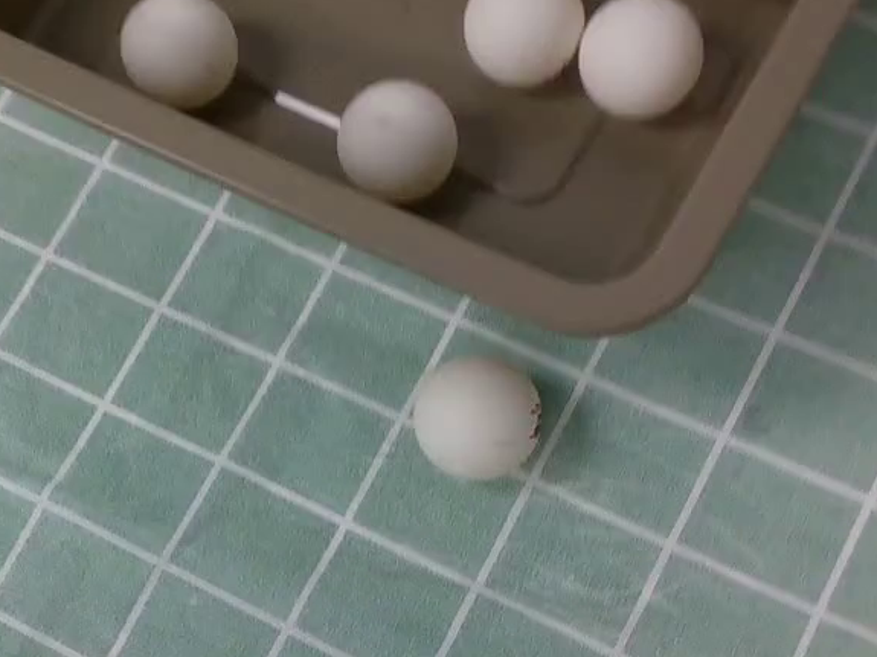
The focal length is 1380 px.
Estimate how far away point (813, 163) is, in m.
0.461
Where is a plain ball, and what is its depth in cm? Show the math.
Position in the image: (180, 38)
Endpoints: (126, 20), (234, 73)
Apparent size = sqrt((234 - 126)**2 + (73 - 20)**2) = 120 px
True size ~ 4.0 cm
Distance from the camera = focal length * true size / apparent size = 1380 * 4.0 / 120 = 46.0 cm
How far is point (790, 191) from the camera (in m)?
0.460
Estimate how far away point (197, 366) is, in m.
0.470
